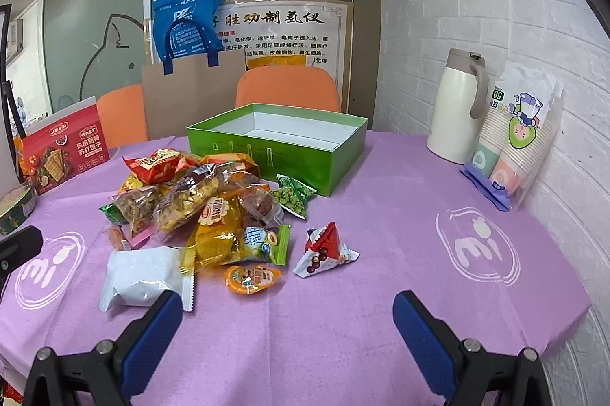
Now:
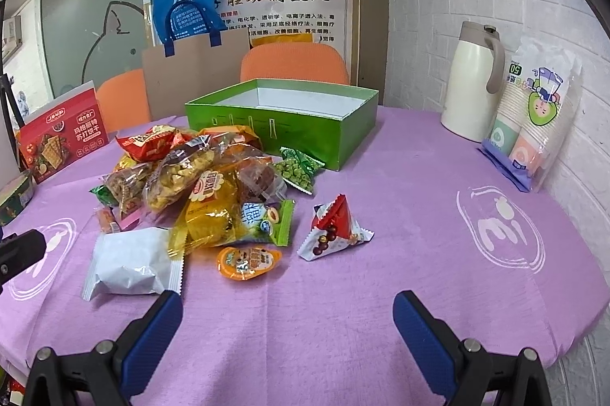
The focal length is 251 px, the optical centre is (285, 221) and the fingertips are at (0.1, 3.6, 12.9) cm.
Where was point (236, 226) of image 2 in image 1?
[240, 247]
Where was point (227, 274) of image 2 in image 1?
[234, 289]
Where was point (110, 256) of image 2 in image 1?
[126, 272]
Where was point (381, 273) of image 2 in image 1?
[366, 287]
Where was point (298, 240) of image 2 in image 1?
[293, 260]
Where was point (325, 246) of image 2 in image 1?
[317, 265]
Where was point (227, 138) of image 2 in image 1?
[231, 167]
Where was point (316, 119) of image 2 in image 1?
[309, 150]
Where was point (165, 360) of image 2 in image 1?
[177, 362]
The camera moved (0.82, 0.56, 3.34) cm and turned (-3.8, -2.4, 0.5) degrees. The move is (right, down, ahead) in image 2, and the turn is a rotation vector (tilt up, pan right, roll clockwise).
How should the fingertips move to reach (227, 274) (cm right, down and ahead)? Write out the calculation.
In image 1: (234, 289)
Lens distortion: small
Corrected for the turn = (234, 289) rotated by (3.8, 2.4, -0.5) degrees = (246, 271)
Disparity in x = 246 - 227 = 19 px
Pixels from centre = 246 - 285 = -39 px
Depth = (focal length · move right - pixels from centre · move ahead) / disparity = (251 · 0.82 - (-39) · 3.34) / 19 = (205.82 - (-130.26)) / 19 = 336.08 / 19 = 17.7 cm
Right of the camera ≈ -4.3 cm
Down from the camera ≈ 3.8 cm
Offset = (right, down, depth) - fingertips = (-4.3, 3.8, 17.7) - (0.1, 3.6, 12.9) = (-4.4, 0.2, 4.8) cm
Would the fingertips close on that exact spot? no
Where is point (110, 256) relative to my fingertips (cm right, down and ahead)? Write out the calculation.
In image 1: (126, 272)
Lens distortion: too large to triangulate
Depth by eye ≈ 17.5 cm
Right of the camera ≈ -15.0 cm
Down from the camera ≈ 3.0 cm
Offset = (right, down, depth) - fingertips = (-15.0, 3.0, 17.5) - (0.1, 3.6, 12.9) = (-15.1, -0.6, 4.6) cm
Would the fingertips close on that exact spot? no
